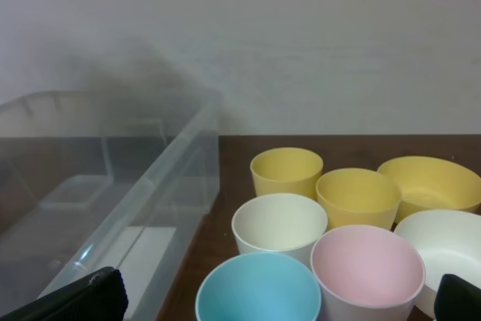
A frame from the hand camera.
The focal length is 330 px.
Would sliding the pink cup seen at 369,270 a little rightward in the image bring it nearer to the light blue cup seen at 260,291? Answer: no
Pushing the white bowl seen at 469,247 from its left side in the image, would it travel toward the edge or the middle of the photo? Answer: the edge
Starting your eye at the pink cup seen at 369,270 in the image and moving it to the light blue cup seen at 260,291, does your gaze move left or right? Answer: left
